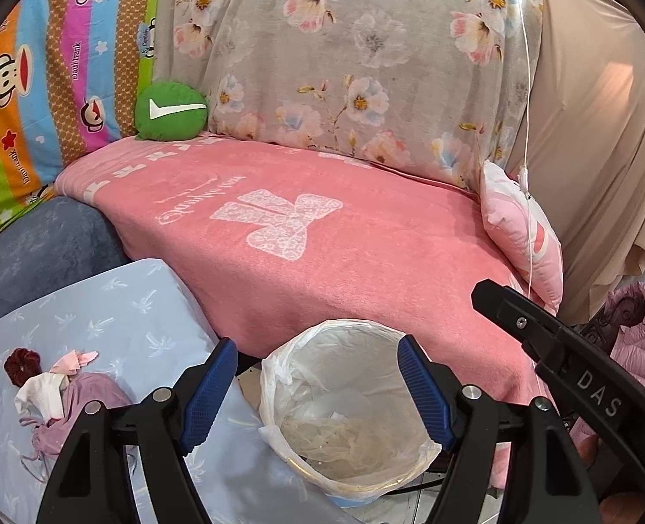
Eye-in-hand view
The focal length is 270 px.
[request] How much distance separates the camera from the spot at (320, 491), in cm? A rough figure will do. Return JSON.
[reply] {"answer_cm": 21}
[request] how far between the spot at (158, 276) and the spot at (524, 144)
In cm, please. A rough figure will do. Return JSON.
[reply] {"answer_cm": 108}
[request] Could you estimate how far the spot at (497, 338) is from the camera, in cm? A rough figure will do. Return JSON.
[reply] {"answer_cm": 38}
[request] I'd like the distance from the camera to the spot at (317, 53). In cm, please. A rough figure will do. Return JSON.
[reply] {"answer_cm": 73}
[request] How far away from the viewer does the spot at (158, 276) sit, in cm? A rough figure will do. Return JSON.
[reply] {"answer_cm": 42}
